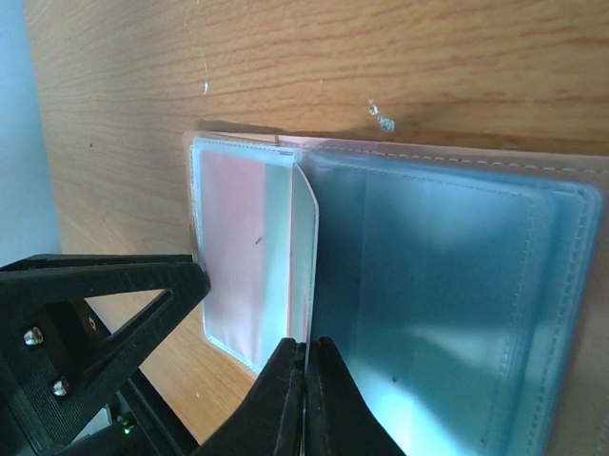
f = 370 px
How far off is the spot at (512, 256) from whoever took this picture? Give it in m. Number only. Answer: 0.077
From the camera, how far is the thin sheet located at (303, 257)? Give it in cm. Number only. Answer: 12.1
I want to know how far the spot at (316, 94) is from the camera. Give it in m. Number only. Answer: 0.111
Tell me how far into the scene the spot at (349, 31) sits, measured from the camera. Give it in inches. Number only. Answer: 3.9
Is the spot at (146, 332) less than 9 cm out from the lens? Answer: no
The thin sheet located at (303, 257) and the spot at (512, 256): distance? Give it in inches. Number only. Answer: 2.4
